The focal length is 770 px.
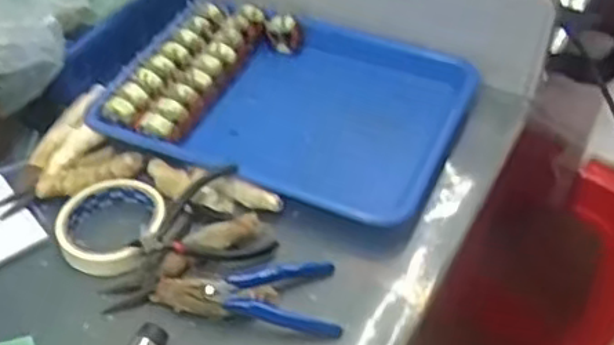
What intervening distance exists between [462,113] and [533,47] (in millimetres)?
95

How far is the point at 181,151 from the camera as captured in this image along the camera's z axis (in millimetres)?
706

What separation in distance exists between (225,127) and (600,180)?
1.990 ft

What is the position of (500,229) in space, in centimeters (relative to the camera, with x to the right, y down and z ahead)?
(28.6, 8.6, 117.5)

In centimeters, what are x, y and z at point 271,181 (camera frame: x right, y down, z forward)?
(-3.3, 0.8, 69.1)

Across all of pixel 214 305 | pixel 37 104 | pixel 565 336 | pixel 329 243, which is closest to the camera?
pixel 214 305

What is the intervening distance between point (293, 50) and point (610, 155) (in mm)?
522

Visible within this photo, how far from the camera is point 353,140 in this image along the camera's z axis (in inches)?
29.93

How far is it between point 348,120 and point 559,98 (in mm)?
489

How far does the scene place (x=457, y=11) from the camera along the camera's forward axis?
766 millimetres

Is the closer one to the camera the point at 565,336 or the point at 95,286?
the point at 95,286

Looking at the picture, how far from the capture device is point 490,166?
727 millimetres

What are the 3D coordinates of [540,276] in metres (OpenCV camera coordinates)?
(0.357, 0.161, 1.216)

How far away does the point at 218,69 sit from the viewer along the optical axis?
0.79 m

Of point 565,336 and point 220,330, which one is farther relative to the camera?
point 565,336

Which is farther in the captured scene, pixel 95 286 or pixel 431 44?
pixel 431 44

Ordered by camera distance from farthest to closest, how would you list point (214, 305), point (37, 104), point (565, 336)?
point (565, 336)
point (37, 104)
point (214, 305)

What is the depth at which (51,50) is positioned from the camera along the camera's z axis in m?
0.69

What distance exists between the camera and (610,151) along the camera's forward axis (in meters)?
1.11

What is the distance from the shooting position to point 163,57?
0.79 m

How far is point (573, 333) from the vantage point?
125.5cm

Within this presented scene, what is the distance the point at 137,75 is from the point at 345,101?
214 millimetres

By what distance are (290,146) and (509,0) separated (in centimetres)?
24.5
